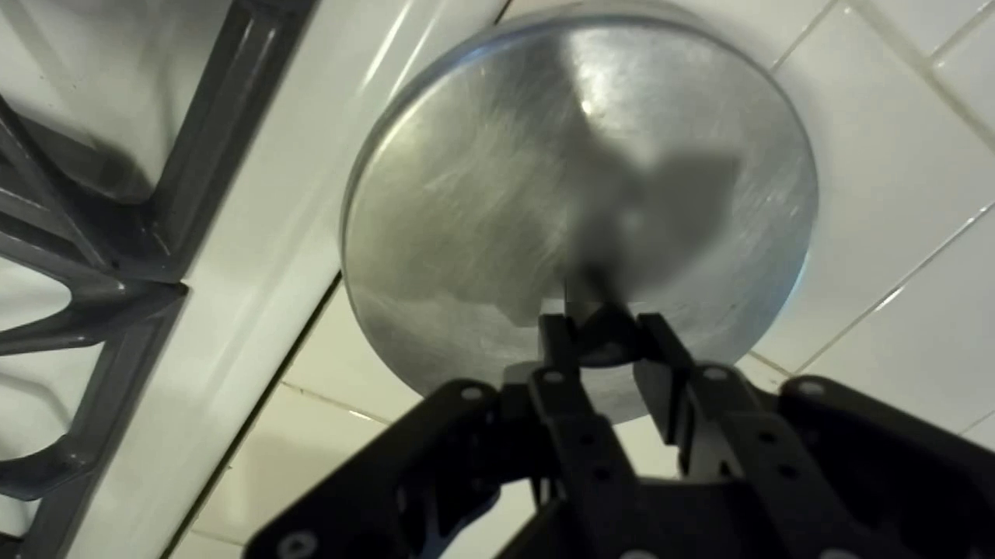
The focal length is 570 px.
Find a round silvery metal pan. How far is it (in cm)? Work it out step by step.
Location: (592, 140)
Endpoints: (342, 215), (814, 167)
Apparent span = sqrt((814 - 342)**2 + (215 - 167)**2) = 474 px
True span ~ 13.9 cm
Depth = focal length * true span / apparent span = 570 * 13.9 / 474 = 16.7 cm
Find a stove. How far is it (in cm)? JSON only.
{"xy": [102, 230], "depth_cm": 18.4}
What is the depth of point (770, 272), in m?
0.184
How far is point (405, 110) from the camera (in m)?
0.152
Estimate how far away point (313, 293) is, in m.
0.222
